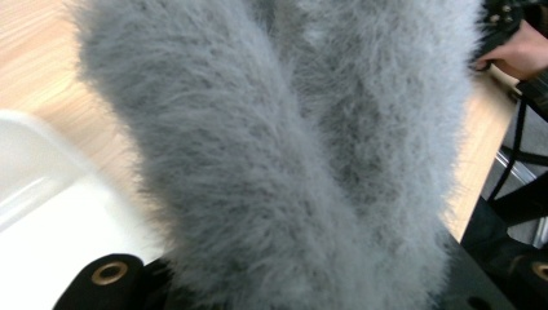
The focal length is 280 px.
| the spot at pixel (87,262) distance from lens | 9in |
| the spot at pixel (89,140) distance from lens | 10in |
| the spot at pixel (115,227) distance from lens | 10in |
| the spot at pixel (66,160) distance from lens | 10in |
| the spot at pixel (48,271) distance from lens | 9in |
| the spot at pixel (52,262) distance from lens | 9in |
